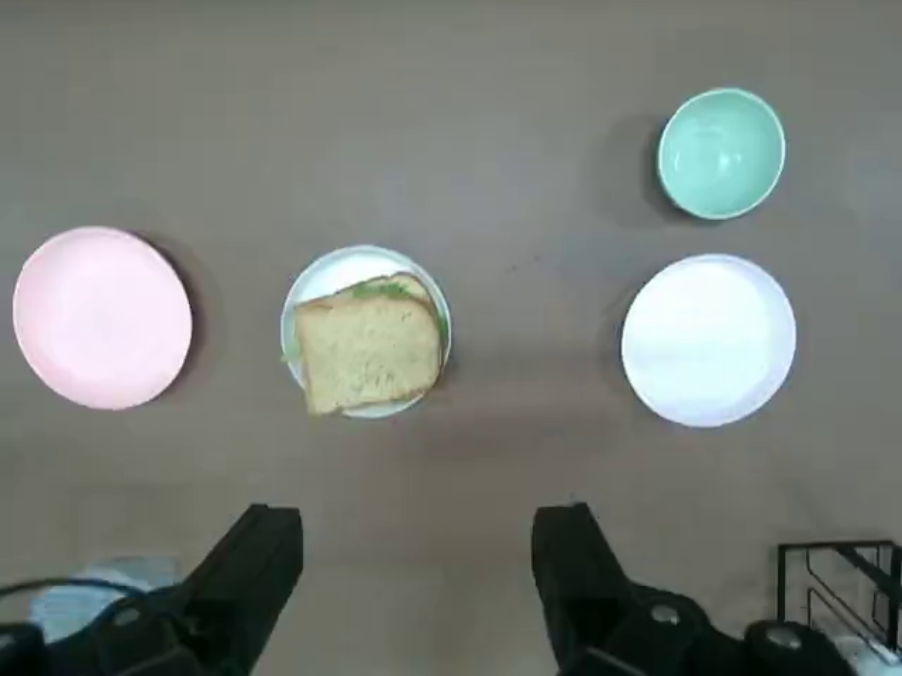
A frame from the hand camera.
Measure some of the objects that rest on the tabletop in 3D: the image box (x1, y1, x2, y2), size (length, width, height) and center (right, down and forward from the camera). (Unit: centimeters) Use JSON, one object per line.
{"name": "mint green bowl", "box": [658, 89, 785, 220], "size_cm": [12.4, 11.9, 2.8], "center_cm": [27.5, -18.7, 55.6]}

